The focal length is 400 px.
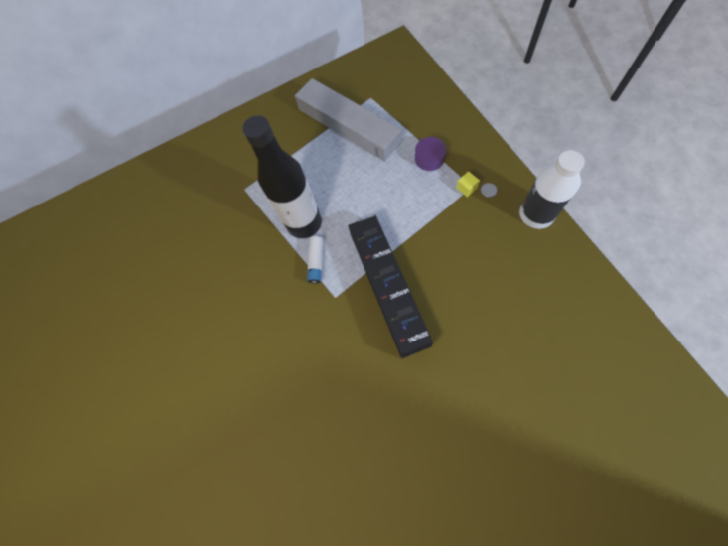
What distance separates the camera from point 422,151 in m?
0.656

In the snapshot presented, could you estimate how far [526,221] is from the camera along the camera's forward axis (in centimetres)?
61.7

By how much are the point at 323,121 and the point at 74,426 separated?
0.611 metres

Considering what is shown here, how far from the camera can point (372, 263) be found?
58.1cm

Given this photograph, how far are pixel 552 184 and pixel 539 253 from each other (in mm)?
119

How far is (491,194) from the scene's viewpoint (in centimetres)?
64.3

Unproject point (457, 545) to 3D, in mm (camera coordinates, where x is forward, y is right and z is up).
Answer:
(490, 111, -326)

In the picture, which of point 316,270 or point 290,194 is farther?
point 316,270

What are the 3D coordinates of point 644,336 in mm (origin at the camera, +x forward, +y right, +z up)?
(553, 379, -85)

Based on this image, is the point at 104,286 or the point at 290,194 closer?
the point at 290,194

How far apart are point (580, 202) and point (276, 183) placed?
4.340ft

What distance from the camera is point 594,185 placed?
1488 mm

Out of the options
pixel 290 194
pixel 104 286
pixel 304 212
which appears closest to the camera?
pixel 290 194

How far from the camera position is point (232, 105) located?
1.010 meters

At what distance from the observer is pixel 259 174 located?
1.665 feet

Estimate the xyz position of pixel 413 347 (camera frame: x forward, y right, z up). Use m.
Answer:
(0.535, 0.065, -0.098)

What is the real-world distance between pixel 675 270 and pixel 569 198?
1.121m

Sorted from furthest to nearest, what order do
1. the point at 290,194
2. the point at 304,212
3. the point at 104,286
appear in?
the point at 104,286 → the point at 304,212 → the point at 290,194

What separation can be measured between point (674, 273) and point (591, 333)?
107.3cm

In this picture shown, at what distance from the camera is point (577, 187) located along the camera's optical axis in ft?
1.731

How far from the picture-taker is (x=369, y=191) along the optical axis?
26.27 inches

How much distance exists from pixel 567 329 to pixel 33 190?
3.765ft

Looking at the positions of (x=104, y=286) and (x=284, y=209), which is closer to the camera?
(x=284, y=209)
